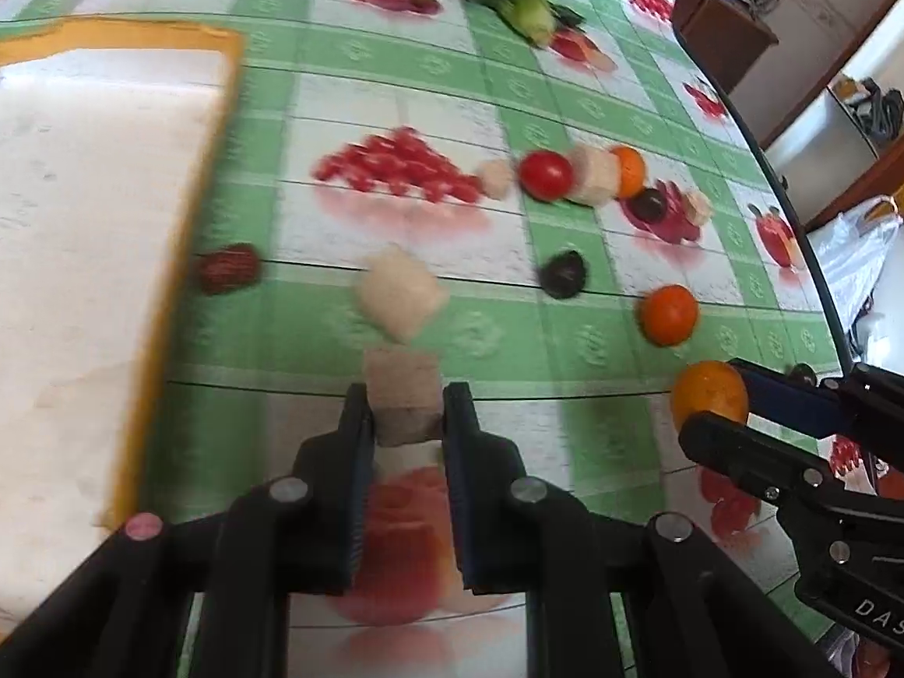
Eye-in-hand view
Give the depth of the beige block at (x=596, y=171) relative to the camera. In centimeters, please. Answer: 26.0
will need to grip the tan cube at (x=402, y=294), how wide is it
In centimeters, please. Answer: 3.2
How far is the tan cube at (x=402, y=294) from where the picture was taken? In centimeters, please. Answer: 18.9
